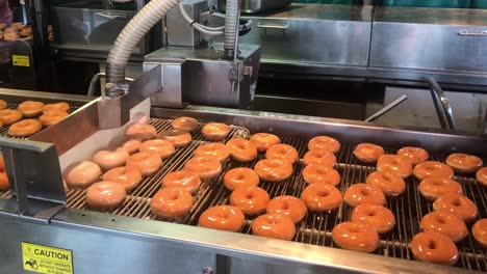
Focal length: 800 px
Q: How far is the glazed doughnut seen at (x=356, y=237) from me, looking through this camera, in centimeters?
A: Roughly 154.8 cm.
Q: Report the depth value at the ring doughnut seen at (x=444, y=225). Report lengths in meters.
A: Depth: 1.599 m.
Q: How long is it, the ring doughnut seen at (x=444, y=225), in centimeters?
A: Somewhere around 9.4 cm.
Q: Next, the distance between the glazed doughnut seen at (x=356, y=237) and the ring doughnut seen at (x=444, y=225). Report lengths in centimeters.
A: Roughly 19.1 cm in a straight line.
